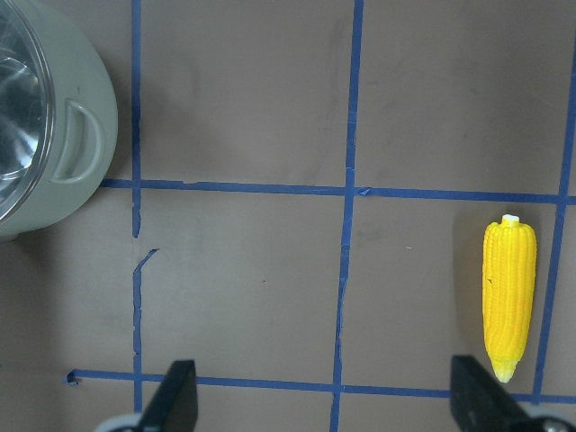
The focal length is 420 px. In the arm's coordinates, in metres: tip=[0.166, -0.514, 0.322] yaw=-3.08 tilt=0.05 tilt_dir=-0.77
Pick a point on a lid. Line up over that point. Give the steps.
Lid: at (27, 103)
Spot straight below the gripper: (312, 248)
Error right in the image ≈ -0.287 m
Error up in the image ≈ 0.161 m
Image right, in the arm's axes = (cos(yaw), sin(yaw)) = (cos(-3.08), sin(-3.08)) = (-0.998, -0.062)
Image up, in the arm's axes = (-sin(yaw), cos(yaw)) = (0.062, -0.998)
Move = error right × image right + error up × image up = -0.287 × (-0.998, -0.062) + 0.161 × (0.062, -0.998) = (0.296, -0.143) m
Target = tip + move = (0.166, -0.514) + (0.296, -0.143) = (0.462, -0.657) m
Length of the move = √(0.296² + (-0.143)²) = 0.329 m
Already lined up (within 0.02 m)? 0.329 ≥ 0.02, so no
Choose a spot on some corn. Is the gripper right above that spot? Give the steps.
Corn: at (508, 267)
Spot straight below the gripper: (312, 248)
Error right in the image ≈ 0.201 m
Error up in the image ≈ -0.017 m
Image right, in the arm's axes = (cos(yaw), sin(yaw)) = (cos(-3.08), sin(-3.08)) = (-0.998, -0.062)
Image up, in the arm's axes = (-sin(yaw), cos(yaw)) = (0.062, -0.998)
Move = error right × image right + error up × image up = 0.201 × (-0.998, -0.062) + (-0.017) × (0.062, -0.998) = (-0.202, 0.005) m
Target = tip + move = (0.166, -0.514) + (-0.202, 0.005) = (-0.036, -0.509) m
Length of the move = √((-0.202)² + 0.005²) = 0.202 m
Lined up (within 0.02 m)? 0.202 ≥ 0.02, so no
